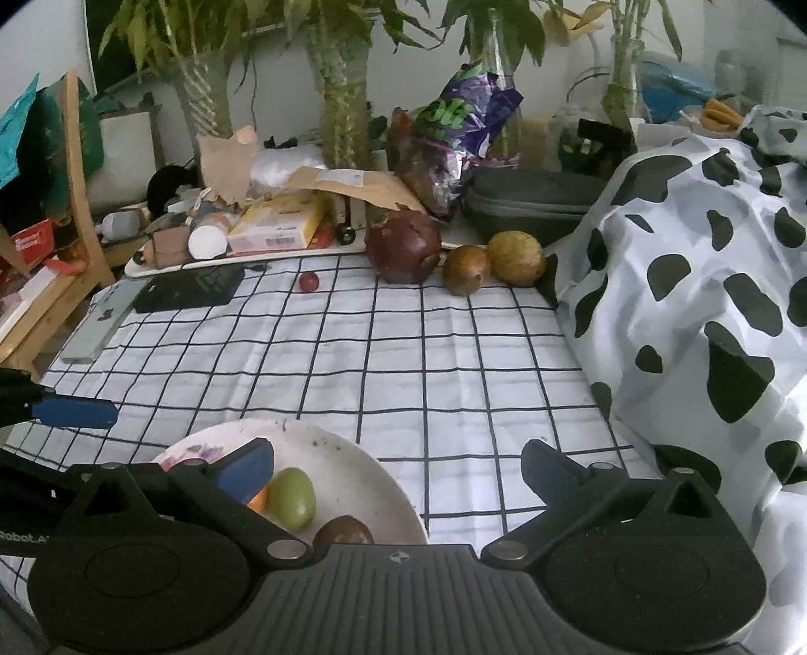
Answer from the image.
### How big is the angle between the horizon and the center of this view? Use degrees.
40 deg

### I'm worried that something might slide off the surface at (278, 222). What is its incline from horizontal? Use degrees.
9 deg

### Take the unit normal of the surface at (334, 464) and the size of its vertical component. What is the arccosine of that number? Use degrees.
43 deg

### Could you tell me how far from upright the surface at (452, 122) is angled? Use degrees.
22 deg

